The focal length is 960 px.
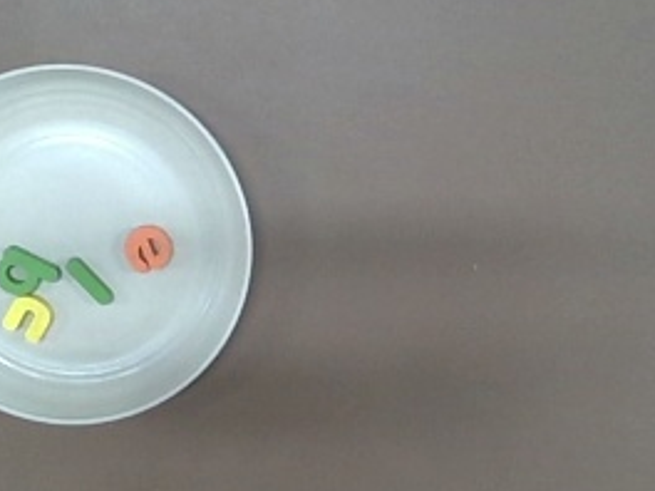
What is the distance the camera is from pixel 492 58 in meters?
0.530

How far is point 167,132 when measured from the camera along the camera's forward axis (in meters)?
0.516

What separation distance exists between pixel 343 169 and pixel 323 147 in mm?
17

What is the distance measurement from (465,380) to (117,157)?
0.234 metres

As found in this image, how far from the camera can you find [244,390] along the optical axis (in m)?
0.552

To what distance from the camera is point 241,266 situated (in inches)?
20.40

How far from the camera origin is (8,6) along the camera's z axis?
0.506 meters

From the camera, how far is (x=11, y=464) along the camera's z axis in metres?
0.550

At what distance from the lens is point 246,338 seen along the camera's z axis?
0.547m

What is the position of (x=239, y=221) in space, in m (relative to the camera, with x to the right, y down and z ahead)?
(-0.048, -0.013, 0.515)

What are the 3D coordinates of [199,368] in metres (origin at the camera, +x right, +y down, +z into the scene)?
(-0.071, 0.067, 0.524)

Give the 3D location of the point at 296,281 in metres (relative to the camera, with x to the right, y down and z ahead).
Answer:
(-0.019, 0.020, 0.543)

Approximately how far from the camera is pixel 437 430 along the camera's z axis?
564 millimetres

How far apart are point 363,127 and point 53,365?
0.219 m

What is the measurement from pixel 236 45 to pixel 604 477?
1.072ft

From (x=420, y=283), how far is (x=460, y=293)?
0.076ft

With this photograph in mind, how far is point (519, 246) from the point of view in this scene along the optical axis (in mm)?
549

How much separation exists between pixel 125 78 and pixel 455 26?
179 millimetres
